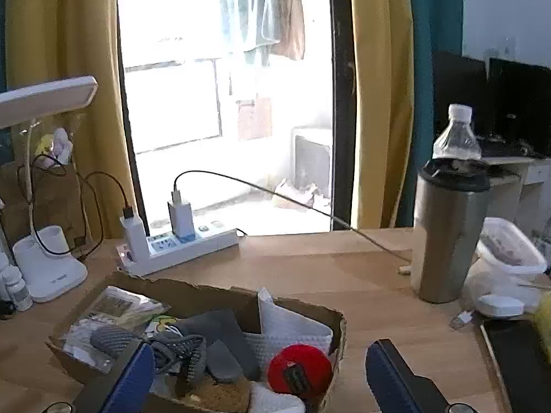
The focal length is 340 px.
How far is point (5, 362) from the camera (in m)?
0.319
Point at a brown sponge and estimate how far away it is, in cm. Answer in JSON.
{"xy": [224, 394], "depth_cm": 25.0}
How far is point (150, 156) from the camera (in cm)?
204.9
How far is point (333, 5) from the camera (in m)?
0.951
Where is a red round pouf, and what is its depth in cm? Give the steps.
Position in the image: (301, 369)
Edges: (269, 361), (331, 380)
Apparent size = √((331 − 269)² + (380 − 361)²) = 65 px
True size ≈ 5.0 cm
Depth = focal length × true size / apparent size = 340 × 5.0 / 65 = 26.2 cm
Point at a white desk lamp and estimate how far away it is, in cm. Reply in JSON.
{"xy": [48, 275], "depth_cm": 45.0}
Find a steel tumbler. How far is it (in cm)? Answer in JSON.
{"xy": [452, 233], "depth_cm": 32.5}
